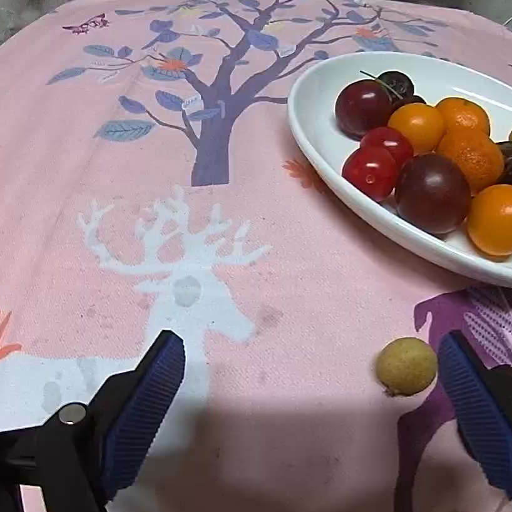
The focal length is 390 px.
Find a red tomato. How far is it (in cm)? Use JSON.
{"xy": [372, 170], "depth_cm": 18.9}
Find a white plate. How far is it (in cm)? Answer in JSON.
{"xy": [442, 252], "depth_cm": 15.6}
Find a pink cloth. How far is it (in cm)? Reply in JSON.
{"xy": [268, 507], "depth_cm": 11.2}
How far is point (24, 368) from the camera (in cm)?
12.6
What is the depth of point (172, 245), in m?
0.185
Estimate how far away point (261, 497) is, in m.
0.114
